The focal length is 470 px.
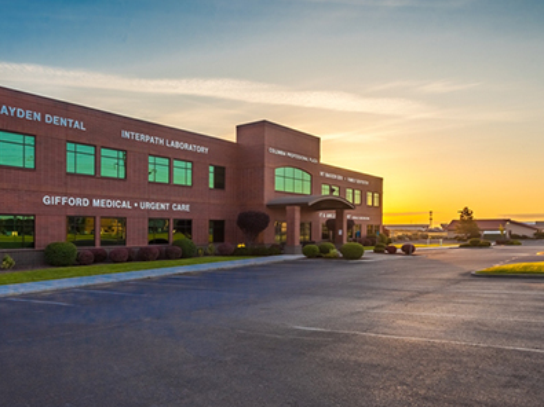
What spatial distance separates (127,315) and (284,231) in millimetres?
31270

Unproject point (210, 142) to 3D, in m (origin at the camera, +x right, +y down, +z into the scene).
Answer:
(-5.11, -4.94, 38.47)

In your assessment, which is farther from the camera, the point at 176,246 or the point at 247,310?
the point at 176,246

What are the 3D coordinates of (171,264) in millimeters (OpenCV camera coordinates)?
(-5861, 3587, 26719)

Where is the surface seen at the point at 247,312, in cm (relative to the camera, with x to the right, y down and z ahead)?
(-64, 280, 1170)

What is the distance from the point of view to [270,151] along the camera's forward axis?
135 feet

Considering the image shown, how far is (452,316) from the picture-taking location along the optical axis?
11202 millimetres

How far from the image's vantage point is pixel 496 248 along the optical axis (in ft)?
201

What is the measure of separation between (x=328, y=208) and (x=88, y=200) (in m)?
23.9

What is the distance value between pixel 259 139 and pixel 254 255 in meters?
10.7

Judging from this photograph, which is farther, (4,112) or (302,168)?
(302,168)

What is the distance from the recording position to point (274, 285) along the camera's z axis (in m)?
18.2

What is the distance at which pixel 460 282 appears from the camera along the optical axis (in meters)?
19.1

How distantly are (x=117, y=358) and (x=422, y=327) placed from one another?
20.4 feet

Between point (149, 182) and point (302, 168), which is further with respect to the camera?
point (302, 168)

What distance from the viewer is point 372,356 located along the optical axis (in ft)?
24.6

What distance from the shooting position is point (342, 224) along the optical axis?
151ft

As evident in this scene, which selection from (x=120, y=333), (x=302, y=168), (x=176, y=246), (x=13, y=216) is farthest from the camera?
(x=302, y=168)

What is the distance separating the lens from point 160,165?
34.2 m

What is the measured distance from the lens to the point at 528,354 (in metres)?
7.76

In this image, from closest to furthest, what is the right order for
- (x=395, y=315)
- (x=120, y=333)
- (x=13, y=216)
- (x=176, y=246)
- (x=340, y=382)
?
1. (x=340, y=382)
2. (x=120, y=333)
3. (x=395, y=315)
4. (x=13, y=216)
5. (x=176, y=246)

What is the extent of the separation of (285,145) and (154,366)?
37491 millimetres

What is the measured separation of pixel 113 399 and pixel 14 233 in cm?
2306
